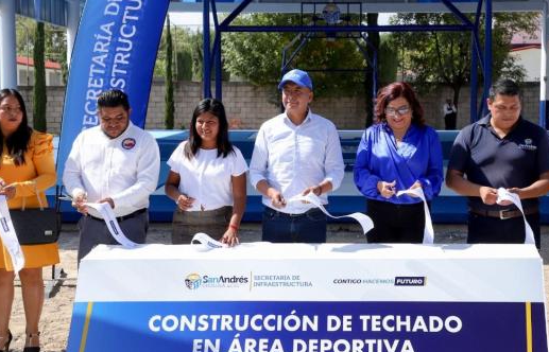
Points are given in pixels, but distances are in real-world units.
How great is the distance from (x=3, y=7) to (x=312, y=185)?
42.5ft

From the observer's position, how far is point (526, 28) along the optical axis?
98.9 ft

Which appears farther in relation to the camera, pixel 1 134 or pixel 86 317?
pixel 1 134

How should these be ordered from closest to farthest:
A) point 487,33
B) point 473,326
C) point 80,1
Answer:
point 473,326, point 487,33, point 80,1

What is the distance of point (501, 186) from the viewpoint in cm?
351

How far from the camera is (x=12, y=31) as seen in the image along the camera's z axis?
15.2m

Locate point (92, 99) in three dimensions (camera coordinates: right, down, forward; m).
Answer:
(-1.15, -0.49, 5.21)

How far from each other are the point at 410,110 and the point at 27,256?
188 cm

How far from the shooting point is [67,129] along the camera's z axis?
5283 mm

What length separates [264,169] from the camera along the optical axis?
3707 mm

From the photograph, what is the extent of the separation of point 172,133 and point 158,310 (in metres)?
14.6

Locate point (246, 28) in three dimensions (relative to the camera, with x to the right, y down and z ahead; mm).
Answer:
(-444, -2384, 13162)

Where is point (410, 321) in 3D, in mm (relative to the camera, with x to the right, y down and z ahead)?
(459, 493, 2764)

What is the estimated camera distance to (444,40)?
2788cm

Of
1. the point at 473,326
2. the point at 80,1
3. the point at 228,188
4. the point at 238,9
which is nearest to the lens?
the point at 473,326

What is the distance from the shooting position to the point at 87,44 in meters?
5.20

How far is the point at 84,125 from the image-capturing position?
17.2 ft

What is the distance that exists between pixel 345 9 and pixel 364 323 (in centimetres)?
2085

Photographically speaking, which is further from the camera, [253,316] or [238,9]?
[238,9]

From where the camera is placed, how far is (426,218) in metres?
3.21

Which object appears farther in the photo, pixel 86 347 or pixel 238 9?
pixel 238 9

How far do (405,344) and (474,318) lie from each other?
25cm

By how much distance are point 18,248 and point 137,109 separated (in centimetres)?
181
